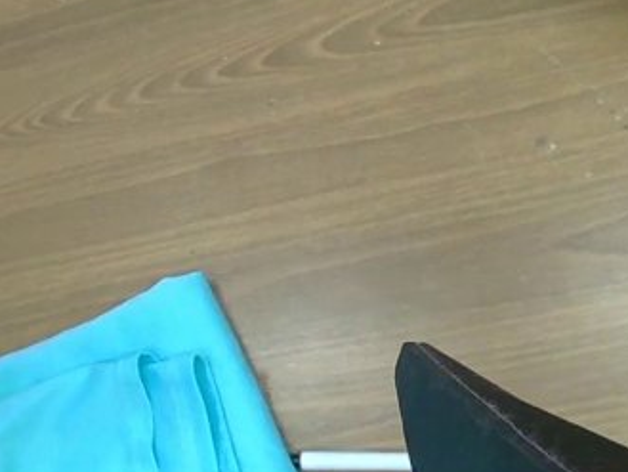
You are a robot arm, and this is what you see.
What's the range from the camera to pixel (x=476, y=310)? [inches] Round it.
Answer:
16 in
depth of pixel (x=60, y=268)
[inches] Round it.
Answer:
17 in
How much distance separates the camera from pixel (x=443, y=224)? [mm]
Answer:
414 mm
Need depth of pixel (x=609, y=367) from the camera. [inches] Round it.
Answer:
15 in
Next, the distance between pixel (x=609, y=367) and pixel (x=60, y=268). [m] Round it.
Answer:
0.30 m
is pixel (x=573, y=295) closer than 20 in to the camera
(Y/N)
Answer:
Y
